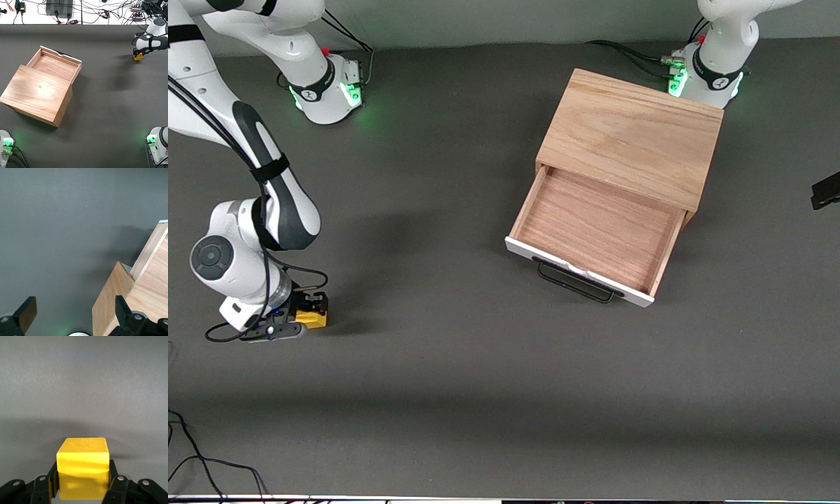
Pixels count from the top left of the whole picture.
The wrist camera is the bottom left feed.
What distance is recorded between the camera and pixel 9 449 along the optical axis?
0.626 ft

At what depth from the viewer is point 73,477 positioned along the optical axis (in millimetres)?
125

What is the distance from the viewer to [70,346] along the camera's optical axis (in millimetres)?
172

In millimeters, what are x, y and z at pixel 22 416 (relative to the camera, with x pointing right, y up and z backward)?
(-82, 5, -185)

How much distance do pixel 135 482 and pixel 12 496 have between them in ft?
0.524

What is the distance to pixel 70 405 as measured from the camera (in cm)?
18.1

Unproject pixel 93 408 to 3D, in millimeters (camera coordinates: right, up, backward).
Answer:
(13, 16, -181)

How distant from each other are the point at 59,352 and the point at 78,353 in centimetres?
2.4

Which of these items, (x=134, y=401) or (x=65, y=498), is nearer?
(x=65, y=498)

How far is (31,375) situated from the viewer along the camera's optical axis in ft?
0.583

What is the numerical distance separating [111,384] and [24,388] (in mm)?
113

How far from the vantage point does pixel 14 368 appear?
17.7 centimetres

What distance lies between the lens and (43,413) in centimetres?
18.3

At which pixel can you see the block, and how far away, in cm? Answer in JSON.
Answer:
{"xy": [83, 467], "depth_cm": 12.3}

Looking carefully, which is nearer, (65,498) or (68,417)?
(65,498)

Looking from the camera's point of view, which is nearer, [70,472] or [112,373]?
[70,472]

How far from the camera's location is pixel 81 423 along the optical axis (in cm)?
18.4

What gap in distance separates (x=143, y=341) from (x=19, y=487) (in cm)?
20.8
